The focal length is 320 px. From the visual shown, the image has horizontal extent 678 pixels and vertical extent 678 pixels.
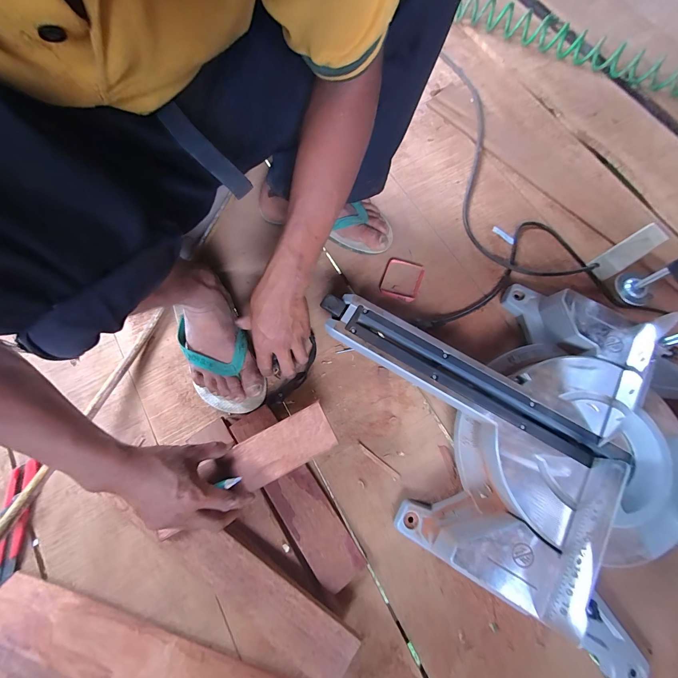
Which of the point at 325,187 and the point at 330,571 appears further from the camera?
the point at 330,571

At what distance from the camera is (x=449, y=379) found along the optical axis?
0.45 meters

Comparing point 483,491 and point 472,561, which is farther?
point 483,491

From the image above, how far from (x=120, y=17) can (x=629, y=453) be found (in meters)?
0.65

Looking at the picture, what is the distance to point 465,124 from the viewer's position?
2.208 ft

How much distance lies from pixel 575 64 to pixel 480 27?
24.2cm

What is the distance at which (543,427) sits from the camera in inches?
16.91

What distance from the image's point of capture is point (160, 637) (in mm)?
405

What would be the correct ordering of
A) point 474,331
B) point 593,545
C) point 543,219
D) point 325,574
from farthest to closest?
point 543,219 > point 474,331 > point 325,574 > point 593,545

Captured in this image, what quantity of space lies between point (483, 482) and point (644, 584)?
9.73 inches

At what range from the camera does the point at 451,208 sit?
2.018 feet

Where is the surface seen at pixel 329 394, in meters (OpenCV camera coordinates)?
(-0.015, 0.089, 0.511)

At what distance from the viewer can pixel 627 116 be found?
68.0 centimetres

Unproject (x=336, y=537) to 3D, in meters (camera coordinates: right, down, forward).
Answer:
(-0.004, 0.274, 0.442)

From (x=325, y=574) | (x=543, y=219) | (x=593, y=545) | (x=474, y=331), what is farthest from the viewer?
(x=543, y=219)

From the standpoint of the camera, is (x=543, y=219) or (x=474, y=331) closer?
(x=474, y=331)

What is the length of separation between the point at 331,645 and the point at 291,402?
302mm

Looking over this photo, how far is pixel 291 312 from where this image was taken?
41.9 cm

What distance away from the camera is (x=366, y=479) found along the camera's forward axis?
0.47m

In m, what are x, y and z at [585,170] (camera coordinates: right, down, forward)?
(0.503, -0.344, 0.654)

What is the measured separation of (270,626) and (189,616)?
117 mm

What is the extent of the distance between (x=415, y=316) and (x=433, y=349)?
0.310 feet

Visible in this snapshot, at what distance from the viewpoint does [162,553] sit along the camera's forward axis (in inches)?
17.45
